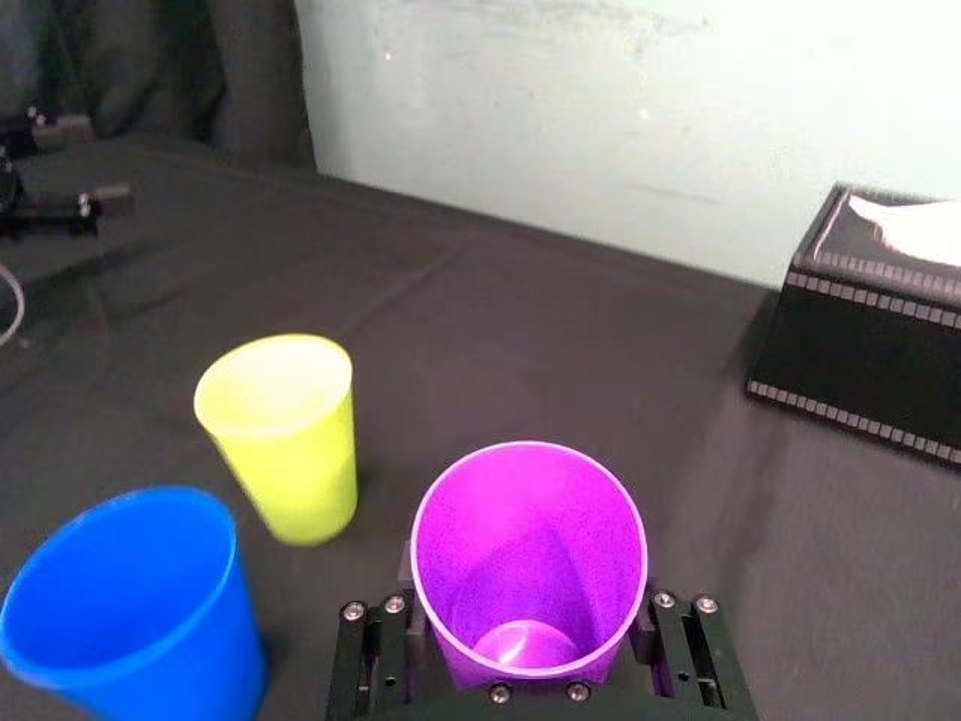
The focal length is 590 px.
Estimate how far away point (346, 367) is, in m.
0.255
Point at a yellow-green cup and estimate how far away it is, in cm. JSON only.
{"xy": [272, 401], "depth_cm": 27.8}
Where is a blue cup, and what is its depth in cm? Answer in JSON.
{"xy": [128, 615], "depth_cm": 21.5}
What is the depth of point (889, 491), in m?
0.302
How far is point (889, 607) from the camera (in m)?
0.252
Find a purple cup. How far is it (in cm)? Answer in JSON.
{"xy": [529, 547], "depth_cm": 18.5}
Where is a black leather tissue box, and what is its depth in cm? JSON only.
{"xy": [862, 346], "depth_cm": 30.2}
